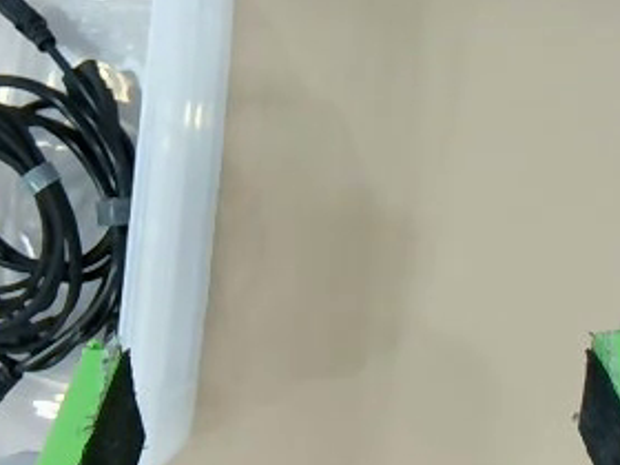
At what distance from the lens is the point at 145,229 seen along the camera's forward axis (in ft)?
1.11

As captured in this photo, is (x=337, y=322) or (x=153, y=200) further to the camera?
(x=337, y=322)

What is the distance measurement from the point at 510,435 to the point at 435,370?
5.3 cm

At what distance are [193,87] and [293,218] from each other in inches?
3.67

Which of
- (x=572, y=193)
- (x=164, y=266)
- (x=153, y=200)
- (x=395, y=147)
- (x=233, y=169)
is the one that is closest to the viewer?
(x=153, y=200)

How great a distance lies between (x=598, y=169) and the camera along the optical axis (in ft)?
1.27

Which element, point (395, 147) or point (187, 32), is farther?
point (395, 147)

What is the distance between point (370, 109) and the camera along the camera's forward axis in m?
0.42

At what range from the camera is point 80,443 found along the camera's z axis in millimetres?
113

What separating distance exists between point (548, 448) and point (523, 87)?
189 mm

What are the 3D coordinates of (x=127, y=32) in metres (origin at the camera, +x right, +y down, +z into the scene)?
(-0.109, -0.116, 0.453)

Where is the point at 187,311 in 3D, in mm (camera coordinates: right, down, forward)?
(-64, 42, 416)

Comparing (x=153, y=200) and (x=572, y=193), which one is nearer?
(x=153, y=200)

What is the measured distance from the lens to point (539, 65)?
0.39m

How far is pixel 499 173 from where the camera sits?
401 millimetres

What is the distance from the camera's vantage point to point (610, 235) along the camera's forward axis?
1.265 ft

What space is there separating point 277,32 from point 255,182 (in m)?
0.09

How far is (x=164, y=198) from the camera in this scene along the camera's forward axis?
0.35 m

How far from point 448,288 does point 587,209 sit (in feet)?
0.27

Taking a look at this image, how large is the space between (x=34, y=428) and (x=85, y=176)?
0.16 metres

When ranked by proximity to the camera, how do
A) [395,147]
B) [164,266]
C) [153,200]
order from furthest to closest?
[395,147], [164,266], [153,200]

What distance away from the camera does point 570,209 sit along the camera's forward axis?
0.39 meters

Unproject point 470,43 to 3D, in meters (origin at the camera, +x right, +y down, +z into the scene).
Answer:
(0.083, -0.098, 0.404)
